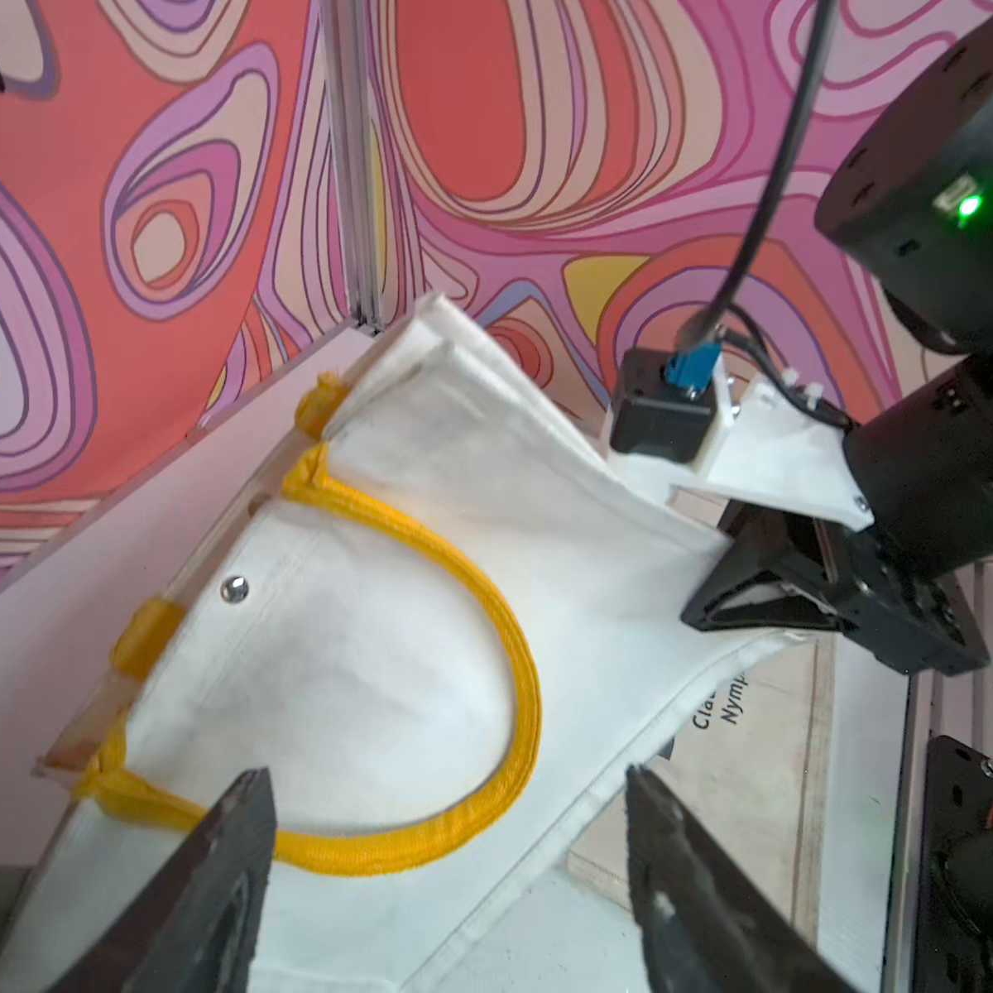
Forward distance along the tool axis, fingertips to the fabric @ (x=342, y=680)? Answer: 9.1 centimetres.
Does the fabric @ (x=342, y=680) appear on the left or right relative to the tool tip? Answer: Left.
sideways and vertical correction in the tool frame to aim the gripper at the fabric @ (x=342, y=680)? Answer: Left 3.7 centimetres, down 6.4 centimetres.
